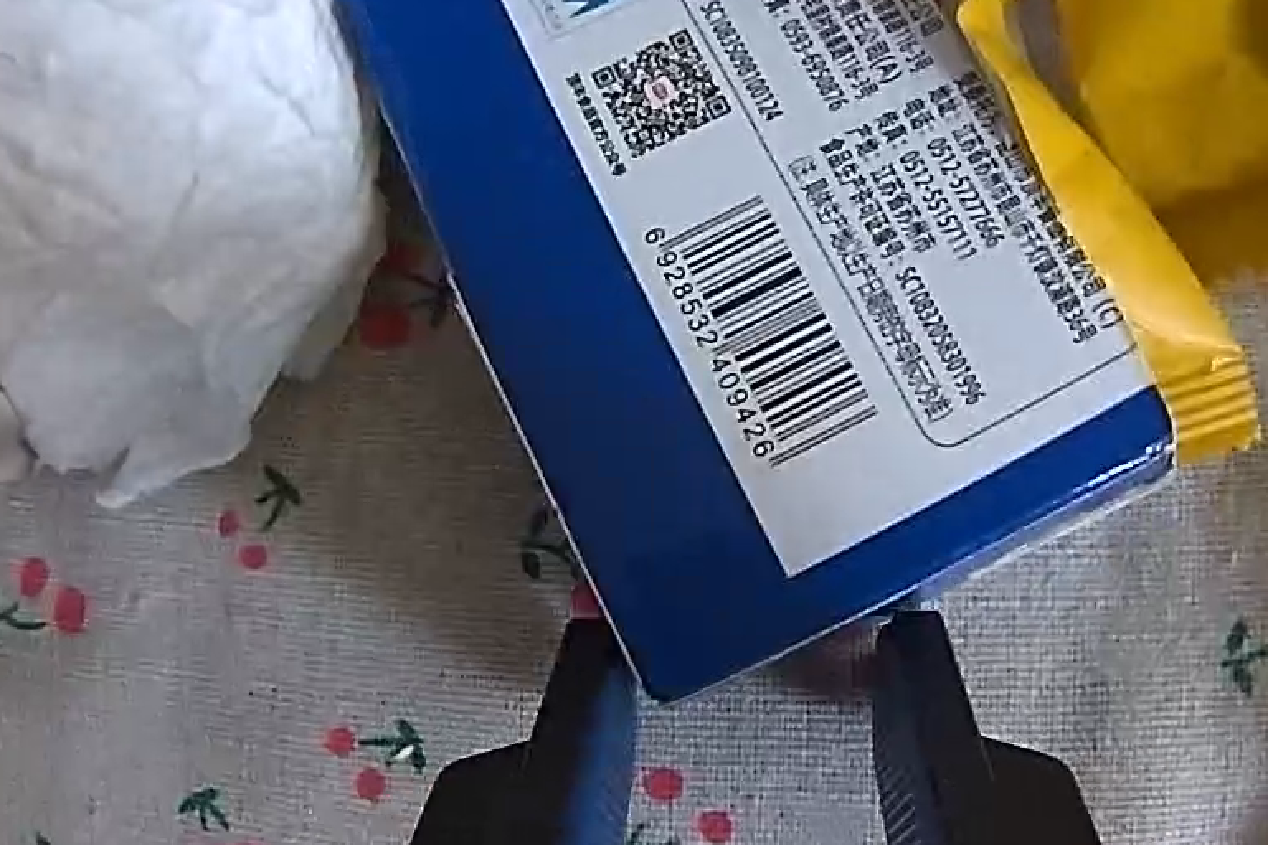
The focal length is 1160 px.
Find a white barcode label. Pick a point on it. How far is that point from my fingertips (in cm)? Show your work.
Where the fingertips would meet: at (770, 629), depth ~ 12.9 cm
White barcode label: at (880, 316), depth ~ 10.5 cm
Forward = object depth - fingertip depth = 10.5 - 12.9 = -2.4 cm
Right of the fingertips ~ 1.0 cm
Down from the fingertips ~ -3.6 cm
Distance = sqrt(forward**2 + right**2 + down**2) = sqrt((-2.4)**2 + 1.0**2 + (-3.6)**2) = 4.4 cm
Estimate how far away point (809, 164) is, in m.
0.11
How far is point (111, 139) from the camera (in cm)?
9.9
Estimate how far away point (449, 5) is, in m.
0.12
